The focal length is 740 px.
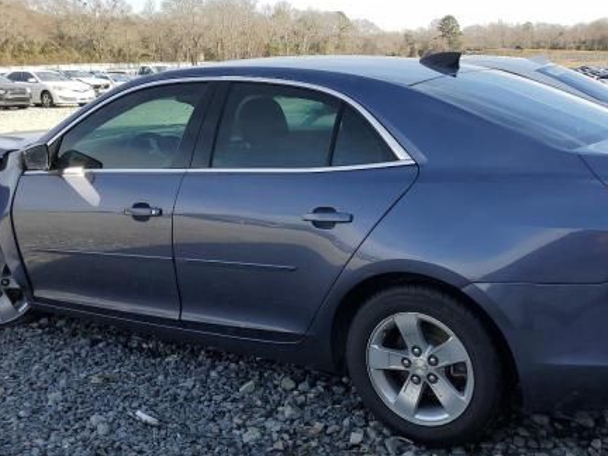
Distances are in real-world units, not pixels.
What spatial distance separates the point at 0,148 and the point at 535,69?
20.9 ft

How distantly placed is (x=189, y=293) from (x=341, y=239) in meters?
0.97

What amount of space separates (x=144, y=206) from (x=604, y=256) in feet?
7.23

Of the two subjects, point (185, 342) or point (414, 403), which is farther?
point (185, 342)

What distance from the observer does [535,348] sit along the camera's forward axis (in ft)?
9.11

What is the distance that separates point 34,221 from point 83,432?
137cm

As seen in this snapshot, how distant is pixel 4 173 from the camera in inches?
177

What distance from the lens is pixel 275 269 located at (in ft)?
11.0

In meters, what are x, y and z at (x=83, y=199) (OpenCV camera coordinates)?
(-1.17, -0.15, 4.02)

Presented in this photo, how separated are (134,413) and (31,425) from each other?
47cm

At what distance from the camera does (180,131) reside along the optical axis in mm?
3795

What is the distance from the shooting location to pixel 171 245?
368 centimetres

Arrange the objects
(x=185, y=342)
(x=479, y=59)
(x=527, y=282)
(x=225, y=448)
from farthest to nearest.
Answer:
(x=479, y=59)
(x=185, y=342)
(x=225, y=448)
(x=527, y=282)

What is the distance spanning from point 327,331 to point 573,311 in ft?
3.60

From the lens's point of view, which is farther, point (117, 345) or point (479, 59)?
point (479, 59)

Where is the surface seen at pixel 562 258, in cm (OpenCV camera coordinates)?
(95, 11, 267)

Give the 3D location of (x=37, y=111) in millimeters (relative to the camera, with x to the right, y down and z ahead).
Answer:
(-9928, -4325, 28253)

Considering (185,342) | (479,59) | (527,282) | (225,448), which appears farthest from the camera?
(479,59)

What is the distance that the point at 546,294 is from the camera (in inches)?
107

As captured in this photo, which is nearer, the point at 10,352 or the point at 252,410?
the point at 252,410

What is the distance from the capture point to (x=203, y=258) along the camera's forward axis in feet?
11.7

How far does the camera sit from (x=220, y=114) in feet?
12.1

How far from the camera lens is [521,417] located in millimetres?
3327
